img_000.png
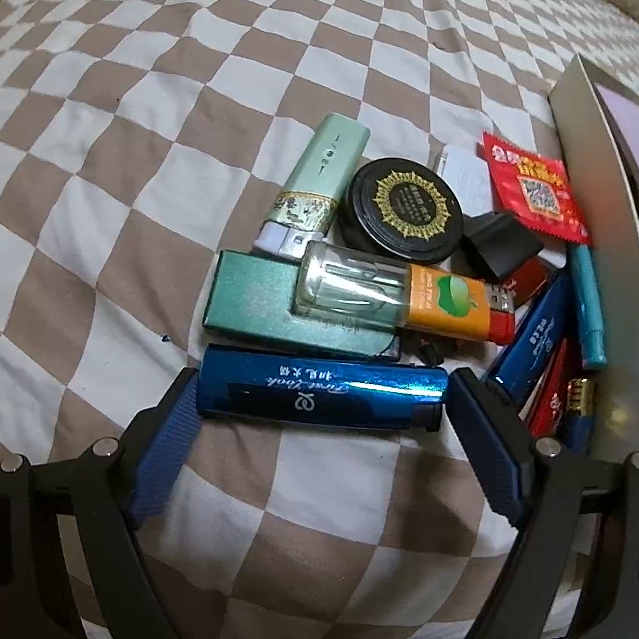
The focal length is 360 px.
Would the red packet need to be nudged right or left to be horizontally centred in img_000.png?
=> left
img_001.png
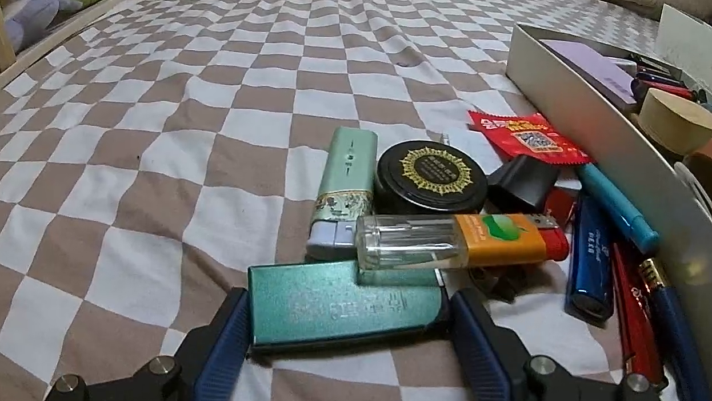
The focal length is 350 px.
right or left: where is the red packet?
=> right
